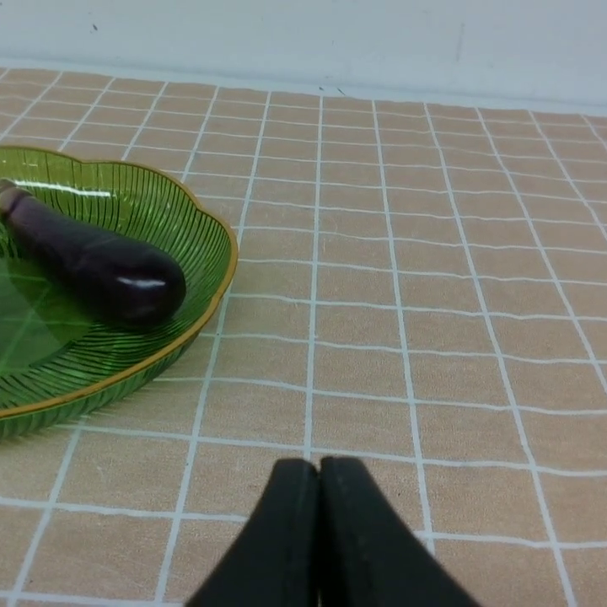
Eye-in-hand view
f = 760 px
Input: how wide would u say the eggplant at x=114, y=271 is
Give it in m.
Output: 0.036 m
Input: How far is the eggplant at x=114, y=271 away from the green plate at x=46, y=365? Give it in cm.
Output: 5.6 cm
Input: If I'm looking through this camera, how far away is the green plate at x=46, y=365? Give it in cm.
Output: 36.7 cm
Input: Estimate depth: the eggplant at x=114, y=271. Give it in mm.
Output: 366 mm
